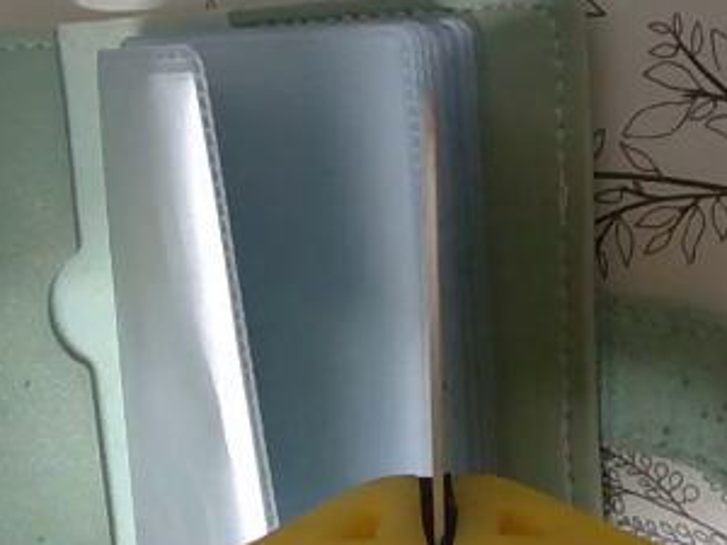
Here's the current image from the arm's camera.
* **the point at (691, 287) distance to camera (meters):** 0.121
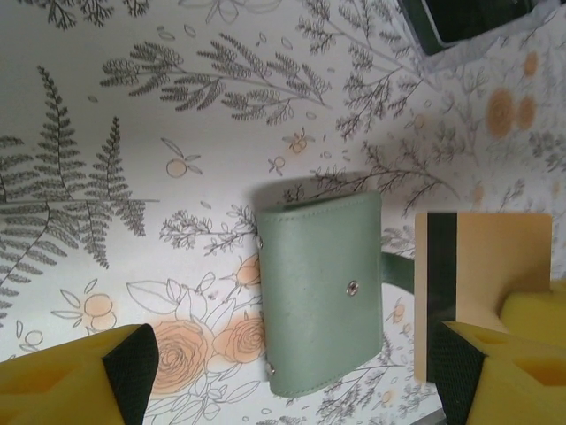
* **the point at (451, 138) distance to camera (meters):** 0.246
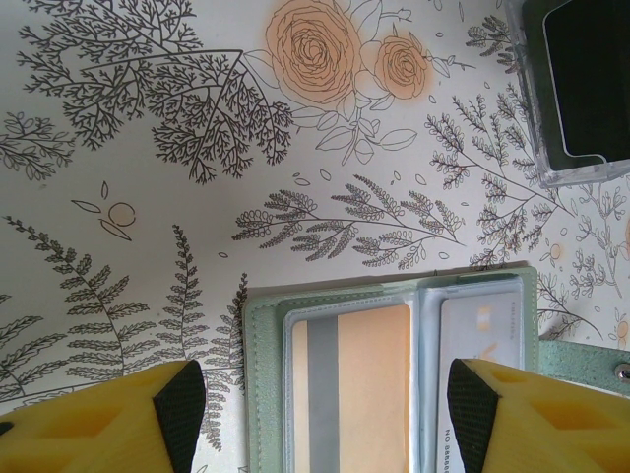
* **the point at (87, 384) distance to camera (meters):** 0.114
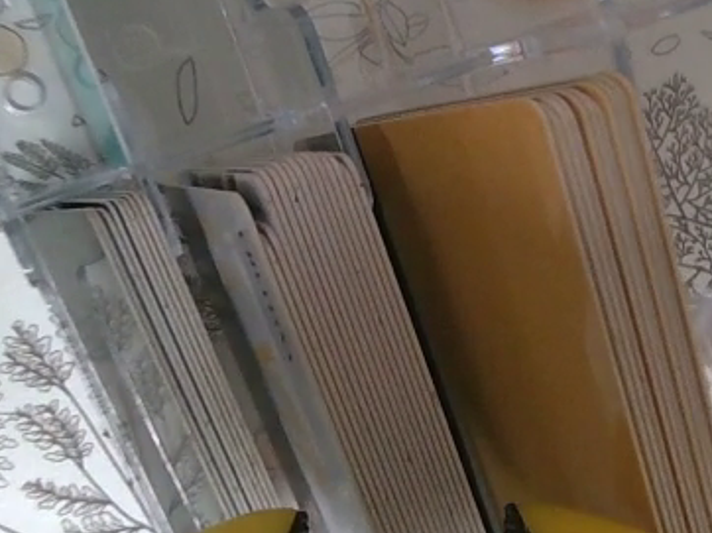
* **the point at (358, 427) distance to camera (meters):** 0.098
